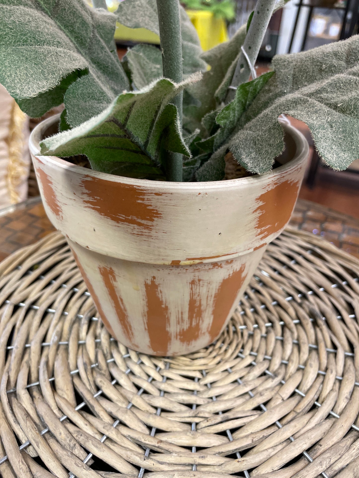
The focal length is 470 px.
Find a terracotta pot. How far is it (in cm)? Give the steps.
Pixel: (167, 244)
Edges: (68, 240), (271, 240)
Apparent size = 271 - 68 = 203 px
Real size: about 12.1 cm
Depth = focal length * real size / apparent size = 470 * 12.1 / 203 = 28.0 cm
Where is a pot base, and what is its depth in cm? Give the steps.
Pixel: (165, 300)
Edges: (92, 297), (237, 301)
Apparent size = sqrt((237 - 92)^2 + (301 - 297)^2) = 145 px
Real size: about 9.8 cm
Depth = focal length * real size / apparent size = 470 * 9.8 / 145 = 31.8 cm
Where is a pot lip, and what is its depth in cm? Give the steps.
Pixel: (174, 184)
Edges: (32, 154), (300, 161)
Apparent size = sqrt((300 - 32)^2 + (161 - 154)^2) = 268 px
Real size: about 15.1 cm
Depth = focal length * real size / apparent size = 470 * 15.1 / 268 = 26.5 cm
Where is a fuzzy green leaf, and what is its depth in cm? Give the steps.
Pixel: (128, 133)
Edges: (42, 153), (197, 79)
Apparent size = sqrt((197 - 42)^2 + (153 - 79)^2) = 172 px
Real size: about 9.1 cm
Depth = focal length * real size / apparent size = 470 * 9.1 / 172 = 24.9 cm
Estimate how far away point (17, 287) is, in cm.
40.8
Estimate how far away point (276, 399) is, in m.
0.328
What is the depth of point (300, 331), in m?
0.380
